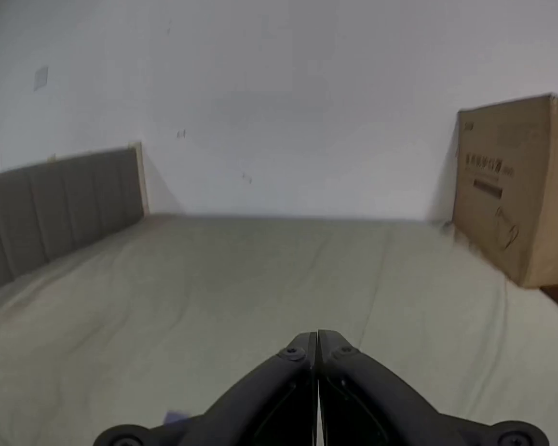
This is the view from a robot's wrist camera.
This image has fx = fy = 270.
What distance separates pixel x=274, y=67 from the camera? That's 104.3cm.
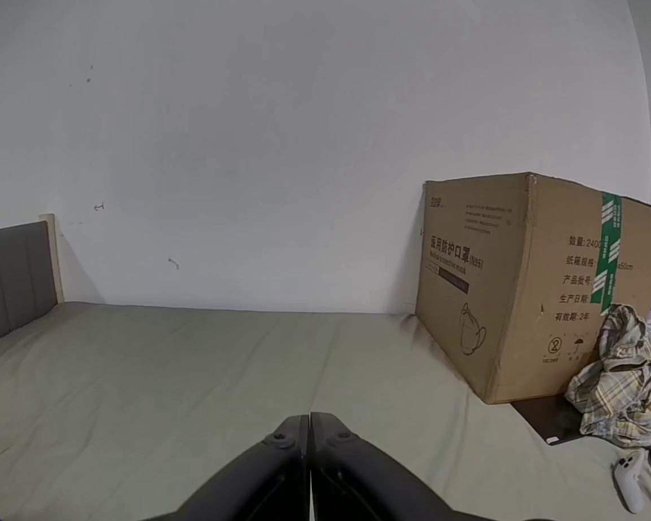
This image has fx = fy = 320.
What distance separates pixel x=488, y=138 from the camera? That's 107.6cm.
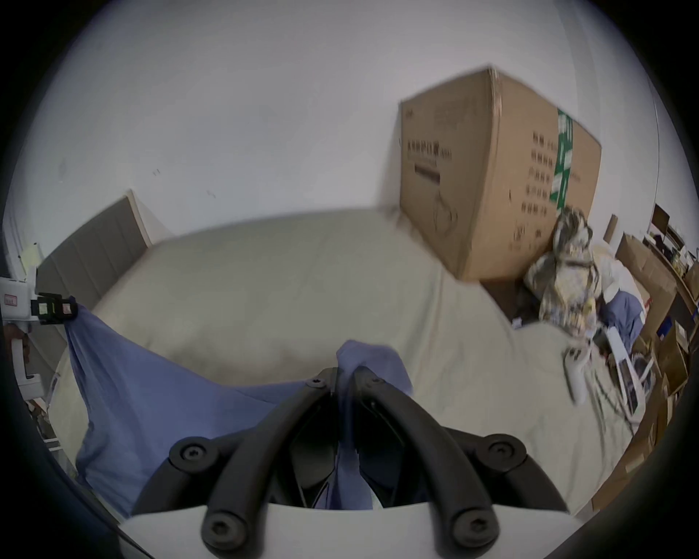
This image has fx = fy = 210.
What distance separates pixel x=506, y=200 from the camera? That's 32.0cm.
